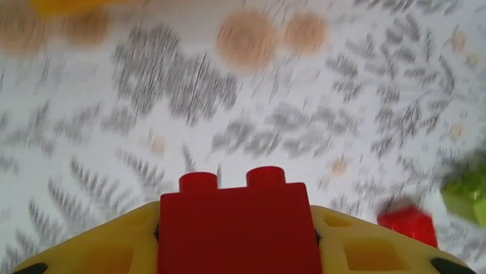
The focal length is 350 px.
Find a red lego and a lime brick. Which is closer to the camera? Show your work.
Red lego: pixel (247, 242), depth ≈ 6.9 cm
Lime brick: pixel (481, 197), depth ≈ 23.4 cm
Compare the depths: 6.9 < 23.4
Closer: red lego
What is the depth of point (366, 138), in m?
0.253
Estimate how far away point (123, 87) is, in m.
0.229
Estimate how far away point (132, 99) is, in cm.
23.0
